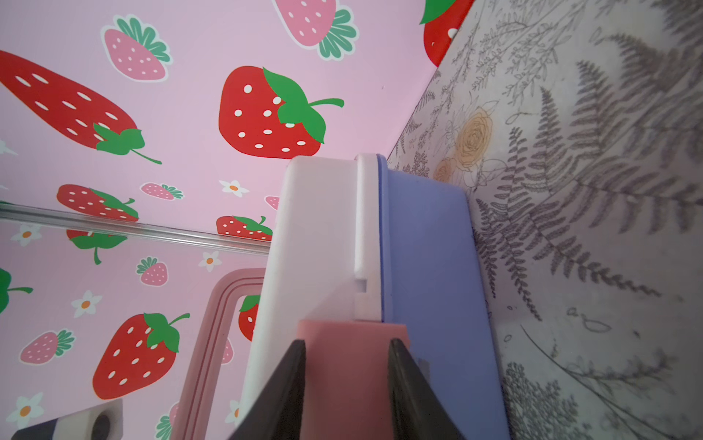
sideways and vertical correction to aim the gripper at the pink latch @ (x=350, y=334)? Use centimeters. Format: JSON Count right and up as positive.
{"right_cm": 0.2, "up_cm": 0.2}
